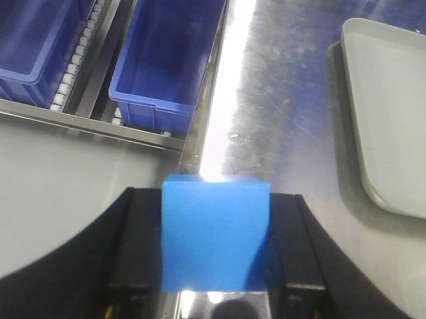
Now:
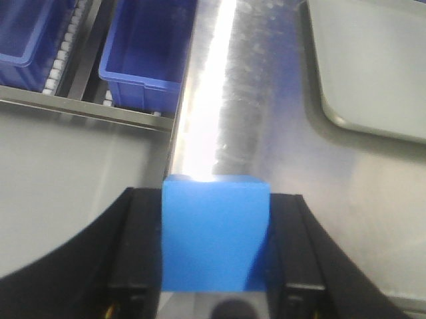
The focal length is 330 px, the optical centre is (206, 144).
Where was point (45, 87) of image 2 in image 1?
[53, 102]
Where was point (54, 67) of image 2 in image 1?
[63, 81]
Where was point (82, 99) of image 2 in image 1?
[90, 117]
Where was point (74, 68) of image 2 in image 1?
[84, 83]
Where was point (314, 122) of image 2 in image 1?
[352, 200]
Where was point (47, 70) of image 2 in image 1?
[56, 84]
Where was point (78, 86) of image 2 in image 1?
[87, 102]
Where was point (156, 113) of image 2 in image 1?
[166, 133]
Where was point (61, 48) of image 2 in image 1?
[72, 62]
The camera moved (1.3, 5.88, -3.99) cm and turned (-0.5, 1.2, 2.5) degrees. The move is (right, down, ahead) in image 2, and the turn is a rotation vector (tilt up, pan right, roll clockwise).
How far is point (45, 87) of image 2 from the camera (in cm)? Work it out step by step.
Match in image 1: (53, 102)
Lens distortion: small
Without the rotation = (53, 102) rotated by (0.5, -1.2, -2.5) degrees = (43, 106)
Shift in y = 106 - 87 = 19 px
Pixels from centre = 106 - 144 = -38 px
Depth = (focal length * move down - pixels from centre * move ahead) / shift = (330 * 5.88 - (-38) * (-3.99)) / 19 = (1940.4 - 151.62) / 19 = 1788.78 / 19 = 94.1 cm
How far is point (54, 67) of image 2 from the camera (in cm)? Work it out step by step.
Match in image 1: (63, 81)
Lens distortion: small
Without the rotation = (63, 81) rotated by (0.5, -1.2, -2.5) degrees = (52, 84)
Shift in y = 84 - 67 = 17 px
Pixels from centre = 84 - 144 = -60 px
Depth = (focal length * move down - pixels from centre * move ahead) / shift = (330 * 5.88 - (-60) * (-3.99)) / 17 = (1940.4 - 239.4) / 17 = 1701 / 17 = 100.1 cm
